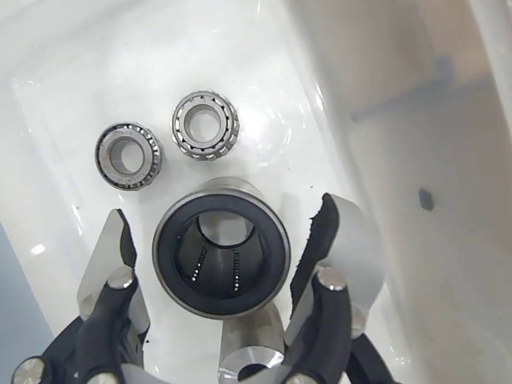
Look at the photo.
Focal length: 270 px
Is the width of the cylindrical bearing seen at (207, 103) small enough for fingers that open to 20 millimeters? Return a boolean.

False

Image-space vertical direction of the larger black-ringed bearing seen at (185, 215) relative to the cylindrical bearing seen at (207, 103): up or down?

down

